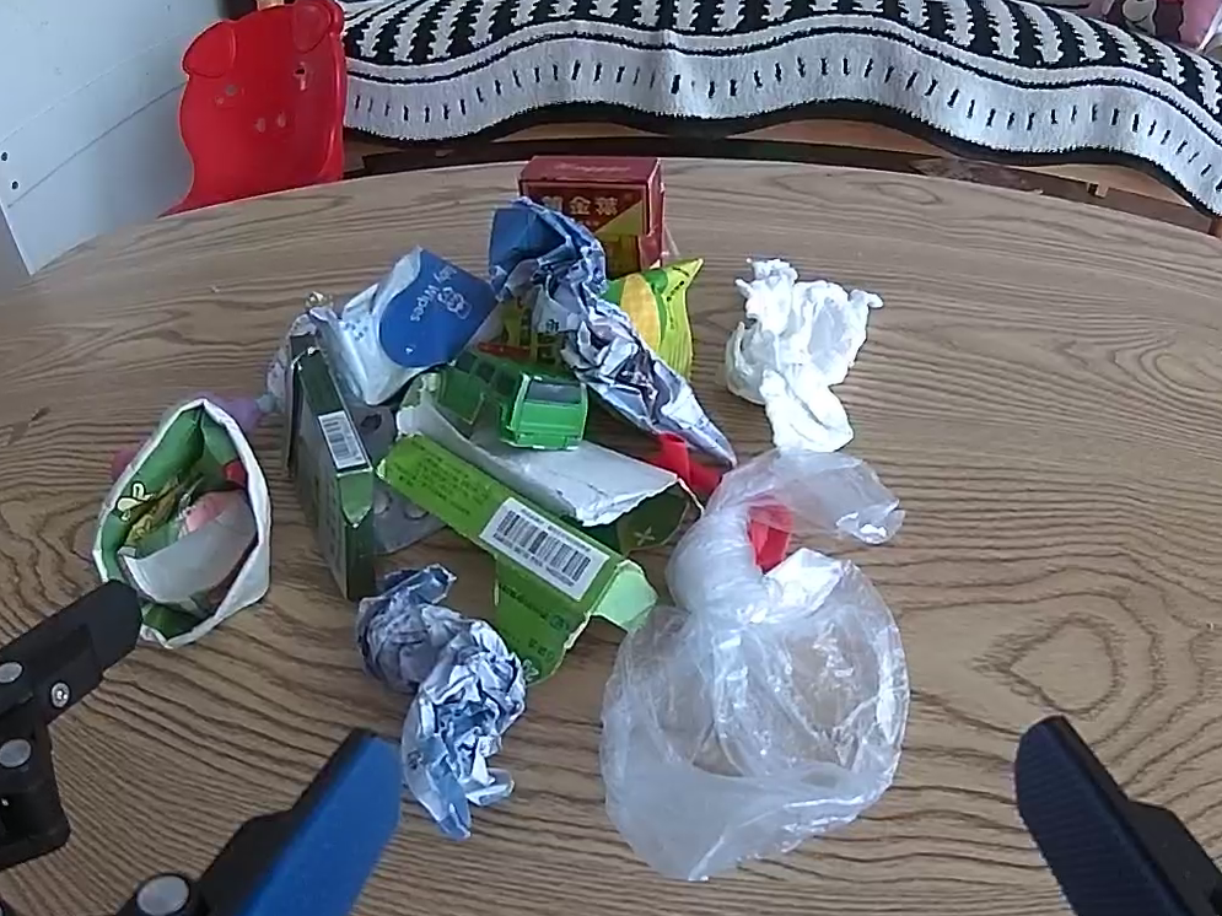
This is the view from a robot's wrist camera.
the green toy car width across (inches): 1.1
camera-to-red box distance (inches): 10.9
